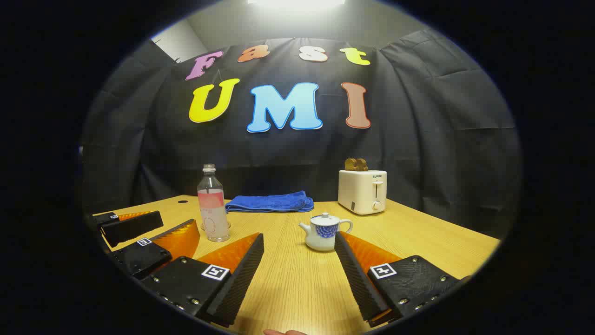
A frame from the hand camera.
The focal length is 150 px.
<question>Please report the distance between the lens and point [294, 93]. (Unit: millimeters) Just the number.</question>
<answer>642</answer>
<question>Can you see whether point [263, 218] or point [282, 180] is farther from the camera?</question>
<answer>point [282, 180]</answer>
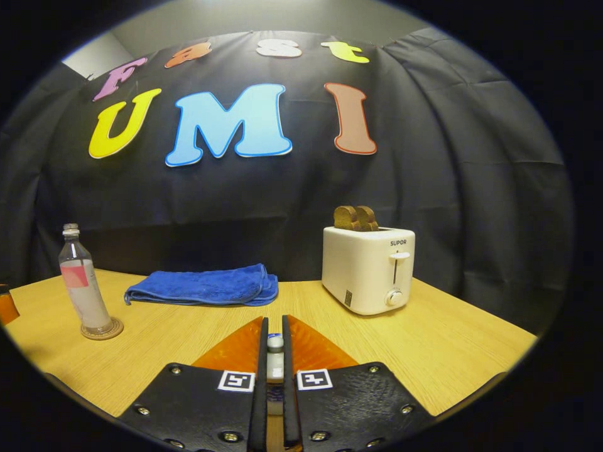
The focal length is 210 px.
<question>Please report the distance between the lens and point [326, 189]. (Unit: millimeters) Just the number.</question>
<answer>514</answer>
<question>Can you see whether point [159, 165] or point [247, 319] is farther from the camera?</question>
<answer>point [159, 165]</answer>
